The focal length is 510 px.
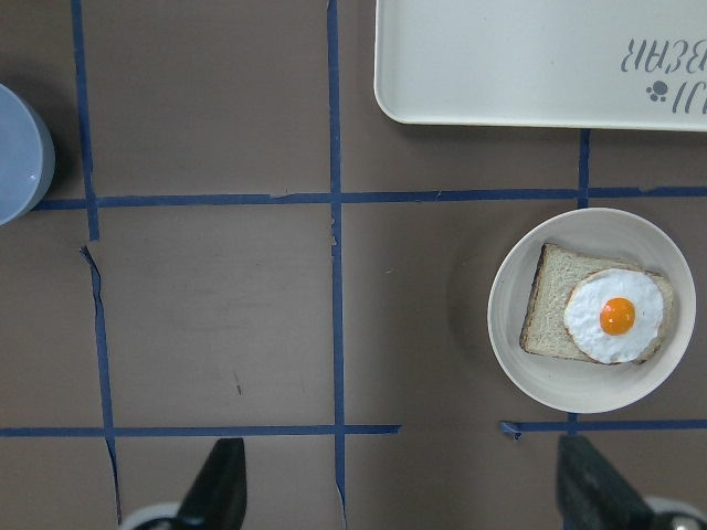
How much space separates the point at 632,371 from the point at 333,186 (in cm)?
35.2

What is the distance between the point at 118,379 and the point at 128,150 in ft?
0.765

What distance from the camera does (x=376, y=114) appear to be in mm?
492

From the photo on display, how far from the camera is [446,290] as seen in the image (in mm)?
514

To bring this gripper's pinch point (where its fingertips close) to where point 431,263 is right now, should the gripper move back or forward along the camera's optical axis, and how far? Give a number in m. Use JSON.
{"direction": "forward", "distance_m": 0.350}

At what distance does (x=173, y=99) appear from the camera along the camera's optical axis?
1.614 ft

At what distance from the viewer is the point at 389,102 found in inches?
19.20

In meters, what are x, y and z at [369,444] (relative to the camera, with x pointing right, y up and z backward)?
(0.012, -0.189, -0.535)

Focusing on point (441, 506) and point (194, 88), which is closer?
point (194, 88)

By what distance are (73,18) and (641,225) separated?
0.573 m

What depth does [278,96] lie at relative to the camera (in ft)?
1.610

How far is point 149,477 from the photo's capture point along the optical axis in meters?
0.542

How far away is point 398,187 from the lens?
501 millimetres

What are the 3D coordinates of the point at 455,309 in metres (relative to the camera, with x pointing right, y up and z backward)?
(0.098, -0.046, -0.516)

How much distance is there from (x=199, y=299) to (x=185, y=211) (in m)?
0.090

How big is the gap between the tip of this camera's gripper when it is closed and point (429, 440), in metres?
0.399

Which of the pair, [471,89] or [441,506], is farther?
[441,506]

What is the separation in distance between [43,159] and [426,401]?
1.420 ft

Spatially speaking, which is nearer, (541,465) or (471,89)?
(471,89)

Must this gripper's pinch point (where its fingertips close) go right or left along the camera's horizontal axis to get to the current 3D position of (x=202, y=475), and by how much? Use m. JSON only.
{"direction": "left", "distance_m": 0.050}

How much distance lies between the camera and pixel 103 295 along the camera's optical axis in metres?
0.517

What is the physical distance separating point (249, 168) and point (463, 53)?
0.232 metres

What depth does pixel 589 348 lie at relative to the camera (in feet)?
1.619

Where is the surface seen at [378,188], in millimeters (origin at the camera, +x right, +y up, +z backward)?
(20, 74, -501)

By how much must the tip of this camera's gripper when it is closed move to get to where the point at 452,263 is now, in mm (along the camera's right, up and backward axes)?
(82, 59, -350)
